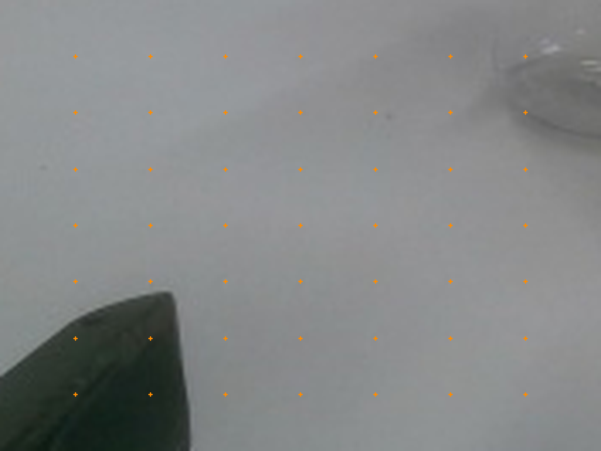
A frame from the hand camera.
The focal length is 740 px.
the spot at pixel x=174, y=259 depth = 0.204 m
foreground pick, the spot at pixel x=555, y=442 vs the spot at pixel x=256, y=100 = The spot at pixel x=555, y=442
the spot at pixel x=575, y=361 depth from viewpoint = 0.170 m
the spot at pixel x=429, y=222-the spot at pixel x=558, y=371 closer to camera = The spot at pixel x=558, y=371
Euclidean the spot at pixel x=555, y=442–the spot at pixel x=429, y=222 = 0.077 m
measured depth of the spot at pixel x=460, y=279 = 0.192 m
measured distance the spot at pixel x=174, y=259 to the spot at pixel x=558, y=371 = 0.104 m
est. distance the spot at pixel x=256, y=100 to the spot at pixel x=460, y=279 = 0.104 m
